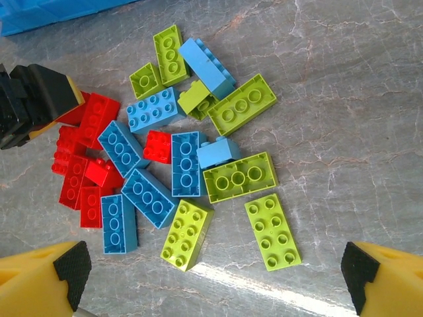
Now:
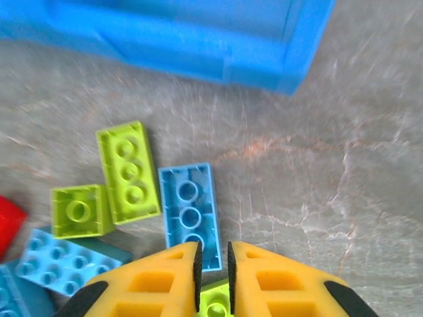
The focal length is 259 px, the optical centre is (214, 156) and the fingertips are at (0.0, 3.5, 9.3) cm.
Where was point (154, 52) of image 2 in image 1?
out of view
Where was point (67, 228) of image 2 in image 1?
[140, 92]
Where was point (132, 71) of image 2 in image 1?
[160, 8]
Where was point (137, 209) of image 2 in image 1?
[174, 75]
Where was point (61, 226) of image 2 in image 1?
[138, 92]
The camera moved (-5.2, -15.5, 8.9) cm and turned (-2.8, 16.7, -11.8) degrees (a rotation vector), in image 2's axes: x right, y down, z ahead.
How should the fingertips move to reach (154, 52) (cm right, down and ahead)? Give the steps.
Match in image 1: out of view, so can't triangulate
Depth by eye ≈ 14.5 cm
Right of the camera = (x − centre x) × depth ÷ focal length = (154 − 214) × 14.5 ÷ 259 = -3.4 cm
Down from the camera = (y − centre y) × depth ÷ focal length = (52 − 156) × 14.5 ÷ 259 = -5.8 cm
From the fingertips = (right, down, depth) − fingertips = (-3.4, -5.8, 14.5) − (0.0, 3.5, 9.3) = (-3.4, -9.3, 5.2) cm
If I closed now, would that point be between the fingertips? no
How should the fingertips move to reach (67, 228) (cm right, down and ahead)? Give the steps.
Match in image 1: (140, 92)
Lens distortion: small
With the camera's turn undone = (140, 92) rotated by (2.8, -16.7, 11.8) degrees = (66, 44)
Parallax in y = 44 − 228 = -184 px
Pixels from centre = 44 − 156 = -112 px
Depth = (focal length × move down − pixels from centre × move ahead) ÷ parallax = (259 × (-15.5) − (-112) × 8.9) ÷ (-184) = (-4014.5 − (-996.8)) ÷ (-184) = -3017.7 ÷ (-184) = 16.4 cm
Right of the camera = (x − centre x) × depth ÷ focal length = (67 − 214) × 16.4 ÷ 259 = -9.3 cm
Down from the camera = (y − centre y) × depth ÷ focal length = (228 − 156) × 16.4 ÷ 259 = 4.6 cm
From the fingertips = (right, down, depth) − fingertips = (-9.3, 4.6, 16.4) − (0.0, 3.5, 9.3) = (-9.3, 1.1, 7.1) cm
If I closed now, would that point be between the fingertips? no
